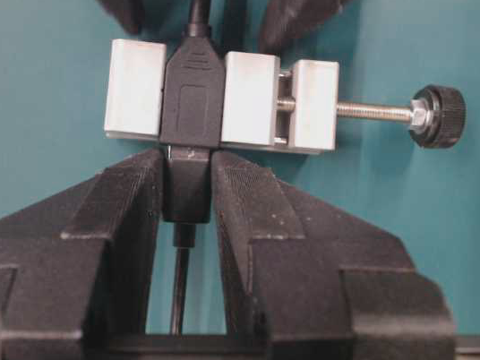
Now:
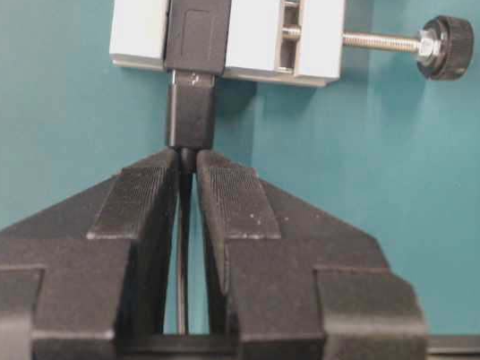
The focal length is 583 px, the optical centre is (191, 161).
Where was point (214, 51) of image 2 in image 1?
[209, 125]
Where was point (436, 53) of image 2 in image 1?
[429, 123]
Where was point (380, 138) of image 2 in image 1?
[374, 202]
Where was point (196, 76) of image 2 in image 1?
[192, 151]
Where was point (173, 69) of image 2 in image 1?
[168, 144]
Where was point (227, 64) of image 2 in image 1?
[223, 138]
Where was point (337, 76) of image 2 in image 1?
[332, 147]
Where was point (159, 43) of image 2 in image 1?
[155, 119]
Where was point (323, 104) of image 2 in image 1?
[317, 169]
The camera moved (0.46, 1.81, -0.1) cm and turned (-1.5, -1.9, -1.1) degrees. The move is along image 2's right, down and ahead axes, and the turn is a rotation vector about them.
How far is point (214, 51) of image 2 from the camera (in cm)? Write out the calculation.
In image 1: (209, 125)
Lens distortion: small
Corrected for the turn = (209, 125) rotated by (1.5, 1.9, 1.1) degrees = (229, 110)
Disparity in y = 110 - 51 = 59 px
Pixels from centre = 110 - 161 = -51 px
Depth = (focal length * move down - pixels from centre * move ahead) / disparity = (583 * 1.81 - (-51) * (-0.1)) / 59 = (1055.23 - 5.1) / 59 = 1050.13 / 59 = 17.8 cm
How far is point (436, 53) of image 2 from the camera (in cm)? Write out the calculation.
In image 1: (429, 123)
Lens distortion: small
Corrected for the turn = (429, 123) rotated by (1.5, 1.9, 1.1) degrees = (453, 112)
Disparity in y = 112 - 53 = 59 px
Pixels from centre = 112 - 161 = -49 px
Depth = (focal length * move down - pixels from centre * move ahead) / disparity = (583 * 1.81 - (-49) * (-0.1)) / 59 = (1055.23 - 4.9) / 59 = 1050.33 / 59 = 17.8 cm
